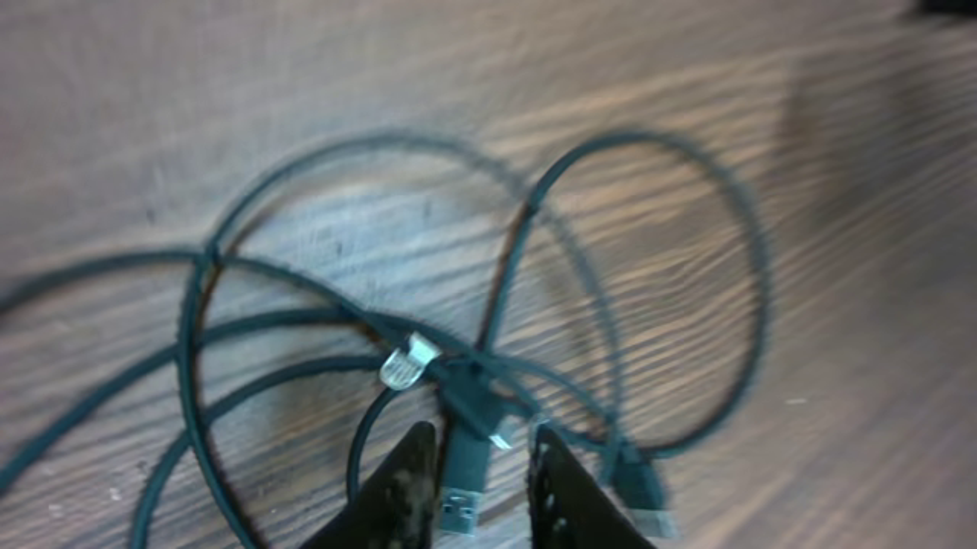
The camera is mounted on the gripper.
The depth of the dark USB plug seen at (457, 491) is 6 inches.
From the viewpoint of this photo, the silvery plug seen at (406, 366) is 6 inches away.
